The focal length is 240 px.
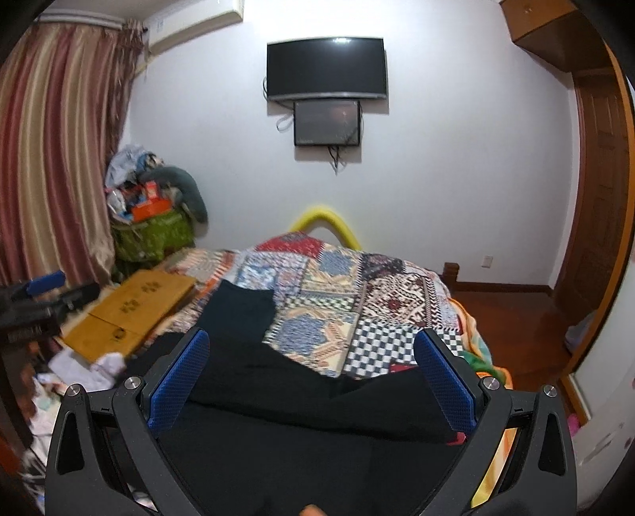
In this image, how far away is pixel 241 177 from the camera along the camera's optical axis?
5.167ft

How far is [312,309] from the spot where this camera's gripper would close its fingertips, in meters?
0.463

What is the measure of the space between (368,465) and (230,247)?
177.0 centimetres

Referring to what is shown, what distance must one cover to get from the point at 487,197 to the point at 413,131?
0.694 m

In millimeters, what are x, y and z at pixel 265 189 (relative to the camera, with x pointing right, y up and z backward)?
(-301, 499, -1589)

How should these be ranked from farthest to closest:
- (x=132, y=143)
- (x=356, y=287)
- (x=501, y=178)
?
(x=132, y=143) > (x=501, y=178) > (x=356, y=287)

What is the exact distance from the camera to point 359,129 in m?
1.270

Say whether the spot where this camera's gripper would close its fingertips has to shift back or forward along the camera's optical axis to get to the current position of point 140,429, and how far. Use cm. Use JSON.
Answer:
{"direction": "back", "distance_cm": 8.2}

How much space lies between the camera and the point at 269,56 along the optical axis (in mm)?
1135

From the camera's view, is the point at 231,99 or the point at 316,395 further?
the point at 231,99

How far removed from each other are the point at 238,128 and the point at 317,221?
0.848m

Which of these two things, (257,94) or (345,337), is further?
(257,94)

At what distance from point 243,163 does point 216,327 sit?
1293 millimetres

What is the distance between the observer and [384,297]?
0.633 metres

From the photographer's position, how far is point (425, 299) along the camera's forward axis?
1.923 ft

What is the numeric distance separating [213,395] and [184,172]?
1615 mm

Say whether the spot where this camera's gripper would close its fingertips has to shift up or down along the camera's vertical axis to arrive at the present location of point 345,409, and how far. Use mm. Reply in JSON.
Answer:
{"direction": "down", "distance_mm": 166}

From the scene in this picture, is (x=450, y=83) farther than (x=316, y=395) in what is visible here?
Yes

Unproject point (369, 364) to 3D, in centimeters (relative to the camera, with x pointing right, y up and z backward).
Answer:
(11.9, -20.1, -44.7)

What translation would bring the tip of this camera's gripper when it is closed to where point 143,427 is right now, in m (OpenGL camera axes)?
(-0.051, -0.013, 0.081)

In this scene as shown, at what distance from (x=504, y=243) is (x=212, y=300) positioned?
6.364 feet

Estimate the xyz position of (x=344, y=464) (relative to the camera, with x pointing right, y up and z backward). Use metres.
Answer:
(0.044, -0.250, -0.227)

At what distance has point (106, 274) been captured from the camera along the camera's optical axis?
50.23 inches

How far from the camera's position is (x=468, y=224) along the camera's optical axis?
1.438 m

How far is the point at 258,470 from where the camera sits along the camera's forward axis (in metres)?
0.208

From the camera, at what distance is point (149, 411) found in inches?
2.37

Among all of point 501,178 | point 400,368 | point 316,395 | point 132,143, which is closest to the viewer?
point 316,395
